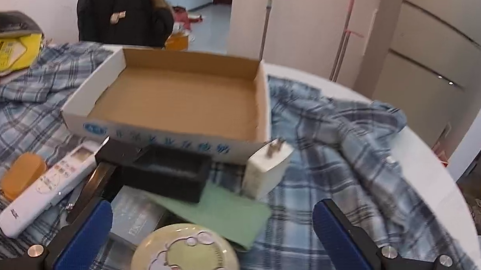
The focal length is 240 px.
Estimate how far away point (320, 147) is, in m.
0.270
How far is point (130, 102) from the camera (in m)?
0.328
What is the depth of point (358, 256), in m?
0.061
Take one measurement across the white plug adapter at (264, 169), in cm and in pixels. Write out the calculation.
Physical size ≈ 6.3 cm
Opposite edges: (250, 198), (280, 139)
Apparent size = √((280 − 250)² + (198 − 139)²) = 66 px
